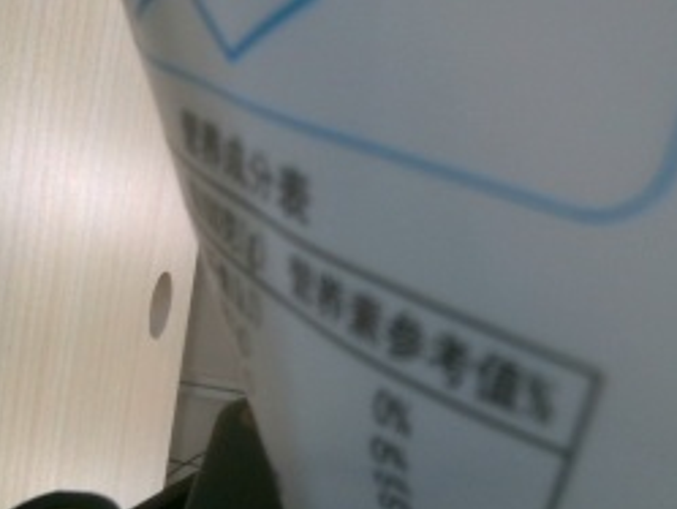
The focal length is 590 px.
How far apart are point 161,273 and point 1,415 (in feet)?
0.611

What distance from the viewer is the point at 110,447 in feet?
1.213

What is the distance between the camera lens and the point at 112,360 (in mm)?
347

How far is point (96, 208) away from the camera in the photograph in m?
0.292

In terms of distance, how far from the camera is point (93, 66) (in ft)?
0.872

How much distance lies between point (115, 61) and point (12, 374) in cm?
15.0

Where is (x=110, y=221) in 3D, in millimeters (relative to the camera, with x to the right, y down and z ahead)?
(-119, -17, 311)

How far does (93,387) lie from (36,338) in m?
0.082

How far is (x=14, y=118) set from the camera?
0.213 meters

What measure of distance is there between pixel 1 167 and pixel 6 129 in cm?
1.3

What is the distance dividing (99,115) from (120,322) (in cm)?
12.9

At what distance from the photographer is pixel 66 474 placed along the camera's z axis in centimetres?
30.7

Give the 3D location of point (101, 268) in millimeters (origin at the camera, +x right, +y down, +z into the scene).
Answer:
(-124, 7, 311)

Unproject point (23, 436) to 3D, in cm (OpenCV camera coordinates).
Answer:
(-13.8, 8.0, 25.6)

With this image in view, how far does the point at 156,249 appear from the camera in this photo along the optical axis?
392mm

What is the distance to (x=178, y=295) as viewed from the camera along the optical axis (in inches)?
18.34

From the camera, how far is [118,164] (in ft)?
1.017
